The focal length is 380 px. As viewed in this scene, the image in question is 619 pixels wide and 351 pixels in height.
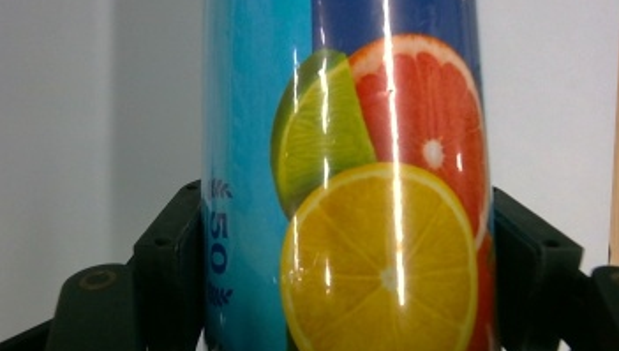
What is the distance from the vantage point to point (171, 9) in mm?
214

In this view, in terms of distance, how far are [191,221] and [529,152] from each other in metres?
0.311

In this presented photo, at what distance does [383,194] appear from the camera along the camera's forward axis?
64mm

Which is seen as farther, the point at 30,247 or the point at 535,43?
the point at 535,43

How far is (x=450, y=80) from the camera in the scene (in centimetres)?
7.0

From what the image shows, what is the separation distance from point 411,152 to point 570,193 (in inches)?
13.21

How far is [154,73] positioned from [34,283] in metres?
0.126

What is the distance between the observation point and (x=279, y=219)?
6.6 centimetres

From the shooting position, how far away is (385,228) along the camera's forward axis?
0.208 ft

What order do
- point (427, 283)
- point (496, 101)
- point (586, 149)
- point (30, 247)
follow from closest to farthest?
point (427, 283)
point (30, 247)
point (496, 101)
point (586, 149)

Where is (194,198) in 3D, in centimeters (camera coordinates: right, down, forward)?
(-2.6, 0.5, 8.7)

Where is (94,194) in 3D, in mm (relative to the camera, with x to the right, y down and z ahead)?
(-115, 10, 202)

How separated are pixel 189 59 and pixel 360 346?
0.197 m

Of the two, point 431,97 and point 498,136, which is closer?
point 431,97

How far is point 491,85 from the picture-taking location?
0.296 metres

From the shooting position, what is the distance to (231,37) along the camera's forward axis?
0.239 ft

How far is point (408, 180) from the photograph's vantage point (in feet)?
0.213

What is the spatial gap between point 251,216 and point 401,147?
29 mm

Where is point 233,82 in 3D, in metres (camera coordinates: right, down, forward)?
(-0.014, -0.018, 0.072)

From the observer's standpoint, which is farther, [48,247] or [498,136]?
[498,136]

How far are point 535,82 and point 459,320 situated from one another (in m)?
0.309

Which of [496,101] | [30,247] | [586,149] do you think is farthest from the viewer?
[586,149]

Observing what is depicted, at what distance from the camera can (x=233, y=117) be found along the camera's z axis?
72mm
